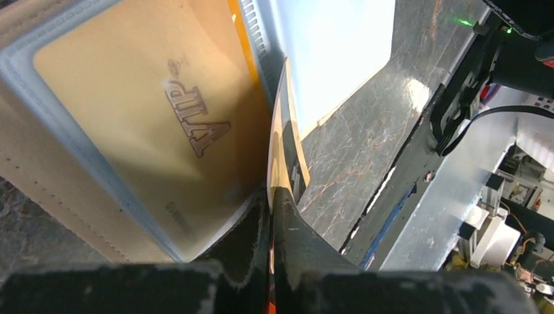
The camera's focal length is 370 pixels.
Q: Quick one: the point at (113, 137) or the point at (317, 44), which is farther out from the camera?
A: The point at (317, 44)
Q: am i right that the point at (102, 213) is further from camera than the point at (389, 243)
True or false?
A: False
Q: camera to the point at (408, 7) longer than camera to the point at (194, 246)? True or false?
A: True
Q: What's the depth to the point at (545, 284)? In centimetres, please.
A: 78.0 cm
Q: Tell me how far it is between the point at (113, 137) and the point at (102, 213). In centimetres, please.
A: 2.4 cm
